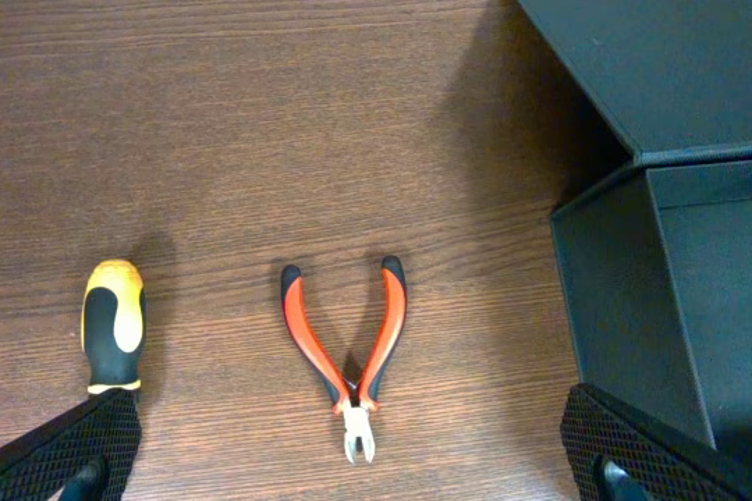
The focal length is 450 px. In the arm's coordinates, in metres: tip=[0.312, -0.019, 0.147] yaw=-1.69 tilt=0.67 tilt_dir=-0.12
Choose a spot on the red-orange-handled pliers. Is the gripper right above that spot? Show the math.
Red-orange-handled pliers: at (354, 397)
Where the gripper would land: (349, 373)
Error right in the image ≈ 0.002 m
Error up in the image ≈ -0.012 m
Image right, in the arm's axes = (cos(yaw), sin(yaw)) = (cos(-1.69), sin(-1.69)) = (-0.119, -0.993)
Image up, in the arm's axes = (-sin(yaw), cos(yaw)) = (0.993, -0.119)
Move = error right · image right + error up · image up = 0.002 · (-0.119, -0.993) + (-0.012) · (0.993, -0.119) = (-0.012, -0.001) m
New position = tip + move = (0.312, -0.019) + (-0.012, -0.001) = (0.300, -0.020) m
Distance to move = √((-0.012)² + (-0.001)²) = 0.012 m
Lined up (within 0.02 m)? 0.012 < 0.02, so yes
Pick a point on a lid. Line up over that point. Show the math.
Lid: at (681, 67)
Where the gripper would land: (349, 373)
Error right in the image ≈ 0.169 m
Error up in the image ≈ 0.157 m
Image right, in the arm's axes = (cos(yaw), sin(yaw)) = (cos(-1.69), sin(-1.69)) = (-0.119, -0.993)
Image up, in the arm's axes = (-sin(yaw), cos(yaw)) = (0.993, -0.119)
Move = error right · image right + error up · image up = 0.169 · (-0.119, -0.993) + 0.157 · (0.993, -0.119) = (0.136, -0.187) m
New position = tip + move = (0.312, -0.019) + (0.136, -0.187) = (0.448, -0.206) m
Distance to move = √(0.136² + (-0.187)²) = 0.231 m
Already lined up (within 0.02 m)? 0.231 ≥ 0.02, so no
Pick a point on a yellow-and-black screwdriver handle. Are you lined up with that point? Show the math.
Yellow-and-black screwdriver handle: at (112, 324)
Where the gripper would land: (349, 373)
Error right in the image ≈ -0.118 m
Error up in the image ≈ 0.023 m
Image right, in the arm's axes = (cos(yaw), sin(yaw)) = (cos(-1.69), sin(-1.69)) = (-0.119, -0.993)
Image up, in the arm's axes = (-sin(yaw), cos(yaw)) = (0.993, -0.119)
Move = error right · image right + error up · image up = -0.118 · (-0.119, -0.993) + 0.023 · (0.993, -0.119) = (0.037, 0.114) m
New position = tip + move = (0.312, -0.019) + (0.037, 0.114) = (0.349, 0.095) m
Distance to move = √(0.037² + 0.114²) = 0.120 m
Lined up (within 0.02 m)? 0.120 ≥ 0.02, so no
